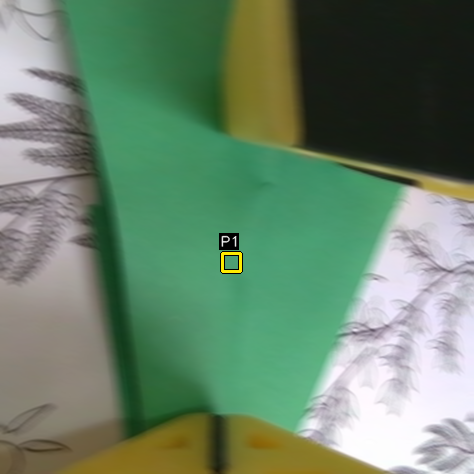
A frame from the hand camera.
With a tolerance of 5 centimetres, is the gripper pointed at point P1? Yes.
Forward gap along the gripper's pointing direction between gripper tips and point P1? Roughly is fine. Around 2 centimetres.
